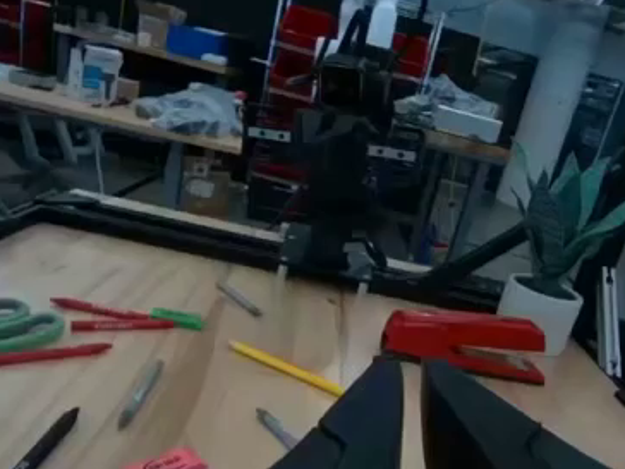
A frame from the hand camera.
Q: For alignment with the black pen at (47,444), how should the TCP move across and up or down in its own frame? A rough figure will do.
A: left 8 inches, then down 6 inches
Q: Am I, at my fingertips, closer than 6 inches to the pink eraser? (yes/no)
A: no
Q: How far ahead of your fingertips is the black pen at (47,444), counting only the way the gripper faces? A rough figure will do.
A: 7 inches
